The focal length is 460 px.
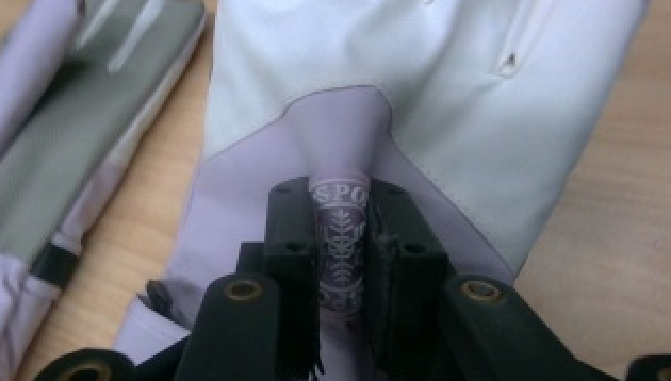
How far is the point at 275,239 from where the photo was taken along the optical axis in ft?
0.26

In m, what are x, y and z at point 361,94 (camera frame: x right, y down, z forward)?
(0.006, -0.023, 0.115)

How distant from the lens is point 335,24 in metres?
0.13

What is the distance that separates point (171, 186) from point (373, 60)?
0.13 meters

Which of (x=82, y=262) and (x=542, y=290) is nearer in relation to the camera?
(x=542, y=290)

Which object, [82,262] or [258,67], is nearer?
[258,67]

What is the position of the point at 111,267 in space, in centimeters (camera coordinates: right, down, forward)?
(-10.0, 3.4, 19.7)

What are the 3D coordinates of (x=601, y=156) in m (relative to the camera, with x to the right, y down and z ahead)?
(0.103, -0.013, 0.191)

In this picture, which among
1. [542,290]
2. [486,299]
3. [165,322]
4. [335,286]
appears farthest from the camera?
[542,290]

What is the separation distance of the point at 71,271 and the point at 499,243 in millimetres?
172

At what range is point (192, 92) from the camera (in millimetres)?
233

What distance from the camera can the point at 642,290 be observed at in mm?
169

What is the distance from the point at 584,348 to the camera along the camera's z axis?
0.534 feet

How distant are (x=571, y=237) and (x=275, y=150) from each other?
11.7 cm

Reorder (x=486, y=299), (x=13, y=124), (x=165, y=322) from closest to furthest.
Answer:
(x=486, y=299) < (x=165, y=322) < (x=13, y=124)

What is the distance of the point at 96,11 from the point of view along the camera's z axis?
0.764 feet

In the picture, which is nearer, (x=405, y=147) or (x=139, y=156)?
(x=405, y=147)

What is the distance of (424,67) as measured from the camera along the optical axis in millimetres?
129

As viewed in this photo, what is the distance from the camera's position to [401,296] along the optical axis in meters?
0.08

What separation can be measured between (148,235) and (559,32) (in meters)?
0.17

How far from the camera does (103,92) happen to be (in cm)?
20.5

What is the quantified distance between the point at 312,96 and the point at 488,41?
0.05 metres

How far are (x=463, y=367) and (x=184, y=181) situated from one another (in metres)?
0.17
